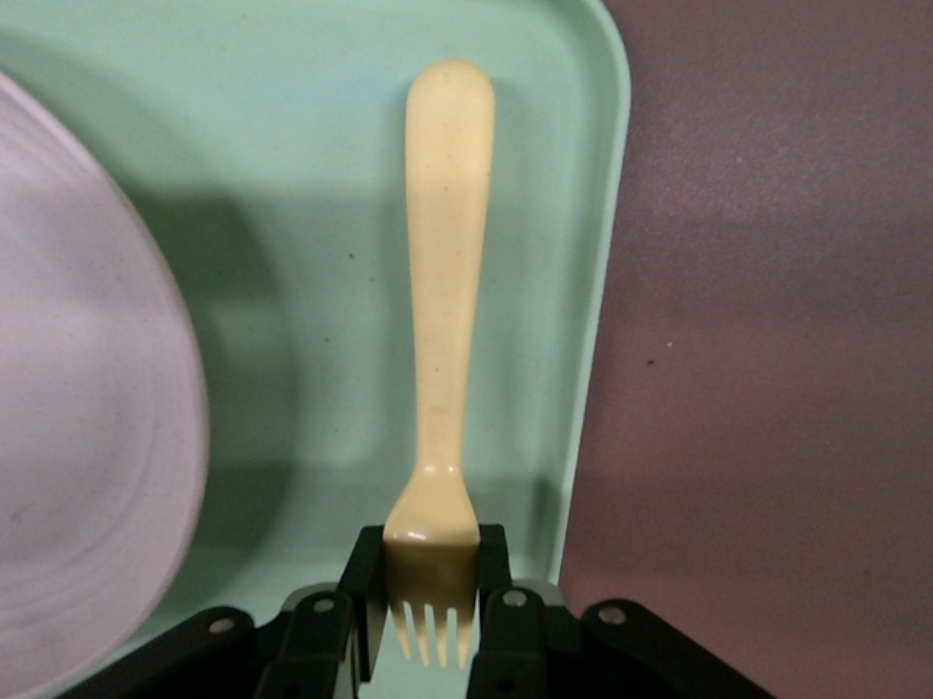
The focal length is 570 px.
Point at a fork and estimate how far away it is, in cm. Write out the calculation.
Position in the image: (440, 351)
Edge pixels: (426, 664), (448, 61)
Size in pixels = √((448 - 426)² + (664 - 61)²) = 603 px
Physical size ≈ 15.3 cm
Depth = focal length × physical size / size in pixels = 570 × 15.3 / 603 = 14.5 cm
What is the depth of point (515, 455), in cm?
17.2
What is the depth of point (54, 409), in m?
0.168
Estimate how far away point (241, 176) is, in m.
0.152
